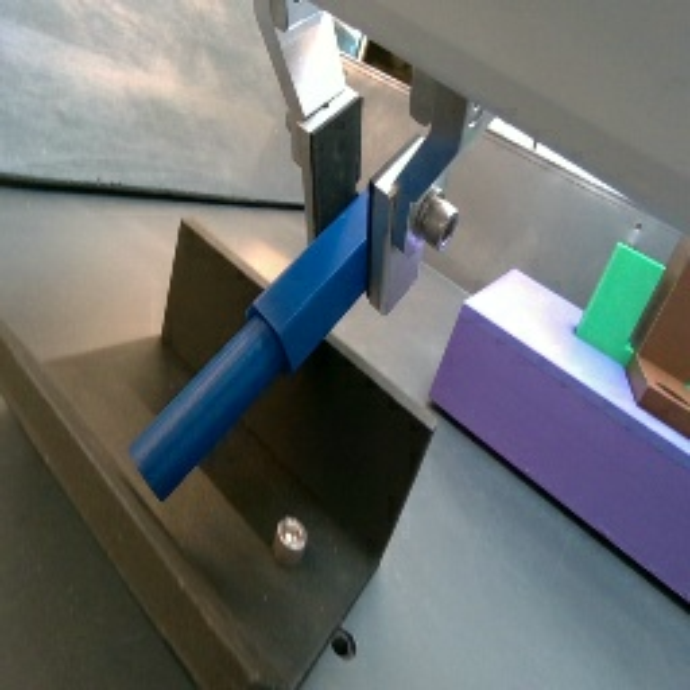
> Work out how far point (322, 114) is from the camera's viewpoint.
13.0 centimetres
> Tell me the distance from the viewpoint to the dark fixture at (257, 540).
12.9 centimetres
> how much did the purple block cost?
Can't tell from a photo.
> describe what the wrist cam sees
A metal gripper is holding a blue peg-like part with a square end and a round end over a dark, open-ended channel on a grey surface, with a purple block holding green and brown parts off to the right.
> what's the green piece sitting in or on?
The purple block.
